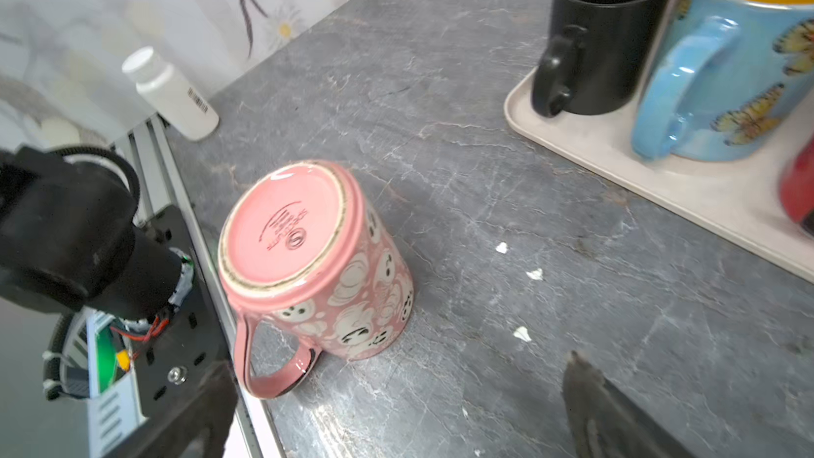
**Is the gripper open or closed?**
It looks open.

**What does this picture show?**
A pink patterned mug lies on its side on a grey marbled surface, with a small white bottle, part of a robot, and a pale tray of other mugs around it.

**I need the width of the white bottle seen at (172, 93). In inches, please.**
2.1 inches.

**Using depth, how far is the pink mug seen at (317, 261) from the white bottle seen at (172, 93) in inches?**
14.7 inches.

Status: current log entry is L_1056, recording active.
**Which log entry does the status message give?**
The current log entry is L_1056.

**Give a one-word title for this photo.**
Mugs

